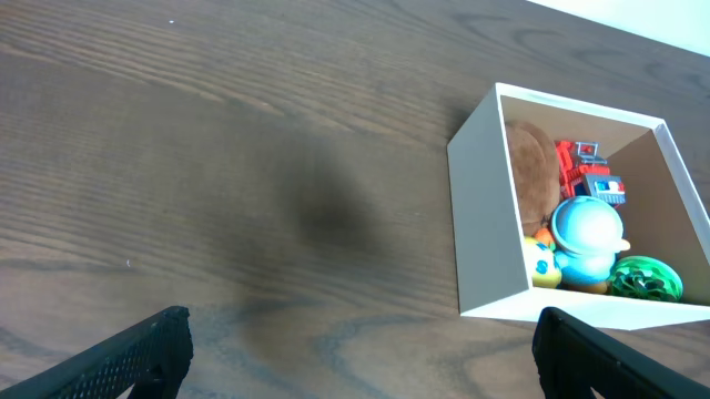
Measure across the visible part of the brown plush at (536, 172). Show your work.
Actual size ≈ 9.4 cm
Edges: (528, 123), (545, 226)
Apparent size = sqrt((545 - 528)^2 + (226 - 123)^2) = 104 px
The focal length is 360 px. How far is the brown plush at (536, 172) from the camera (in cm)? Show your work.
Distance = focal length * actual size / apparent size = 360 * 9.4 / 104 = 32.5 cm
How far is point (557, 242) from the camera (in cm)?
31.2
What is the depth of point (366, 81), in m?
0.423
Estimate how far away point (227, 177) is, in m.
0.330
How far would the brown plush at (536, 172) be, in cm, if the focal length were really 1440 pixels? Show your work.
Distance = focal length * actual size / apparent size = 1440 * 9.4 / 104 = 130.2 cm
